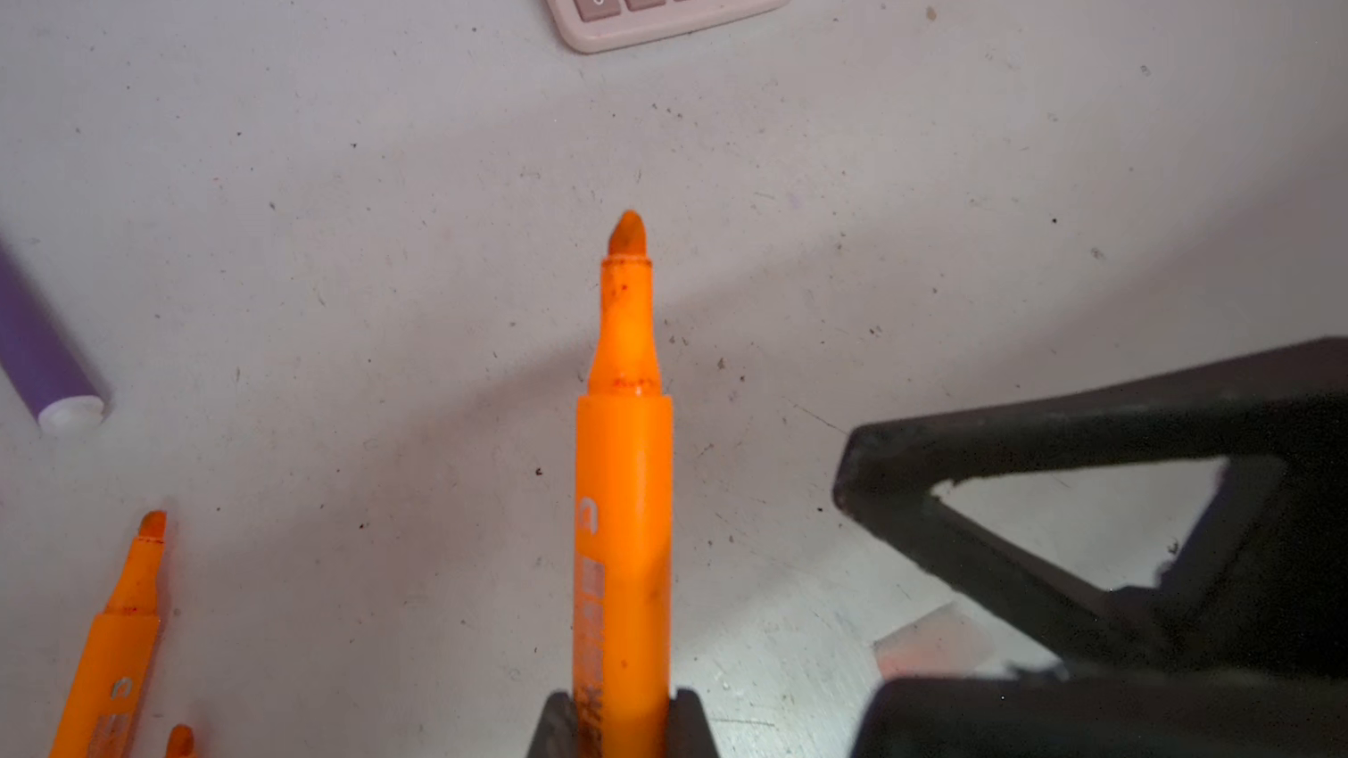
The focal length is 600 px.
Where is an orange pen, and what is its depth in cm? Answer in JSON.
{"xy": [621, 618], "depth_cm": 8.5}
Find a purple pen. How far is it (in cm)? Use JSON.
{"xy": [9, 317], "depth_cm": 17.4}
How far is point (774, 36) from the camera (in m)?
0.28
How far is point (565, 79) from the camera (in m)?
0.25
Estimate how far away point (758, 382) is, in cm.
22.6
